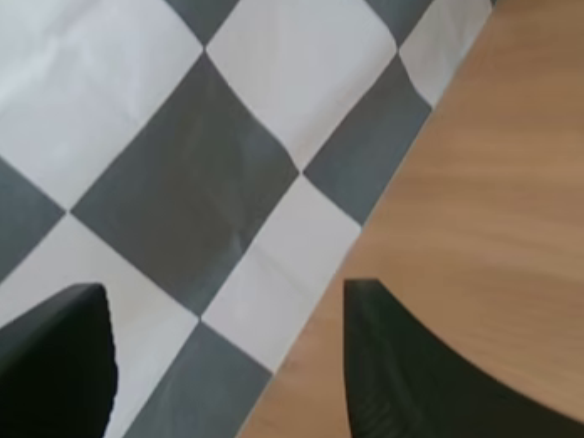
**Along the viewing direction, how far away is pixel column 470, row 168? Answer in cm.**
Close to 56.7 cm.

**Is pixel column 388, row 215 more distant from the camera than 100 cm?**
No

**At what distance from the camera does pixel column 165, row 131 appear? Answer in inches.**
Looks like 19.0 in.

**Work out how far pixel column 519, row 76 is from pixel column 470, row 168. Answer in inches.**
Close to 4.5 in.

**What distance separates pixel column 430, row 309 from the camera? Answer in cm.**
The camera is 49.9 cm from pixel column 430, row 309.

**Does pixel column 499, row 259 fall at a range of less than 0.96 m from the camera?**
Yes

